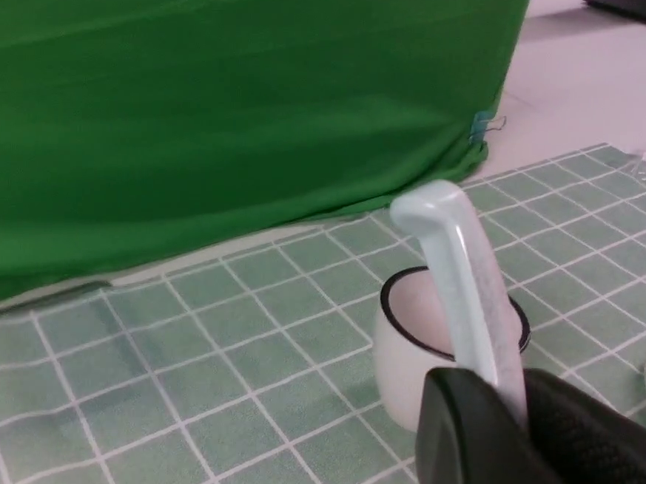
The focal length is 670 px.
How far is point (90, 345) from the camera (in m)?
0.42
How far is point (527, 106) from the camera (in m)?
0.77
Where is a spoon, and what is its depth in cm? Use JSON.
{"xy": [461, 273], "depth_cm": 10.5}
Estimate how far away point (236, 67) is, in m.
0.45
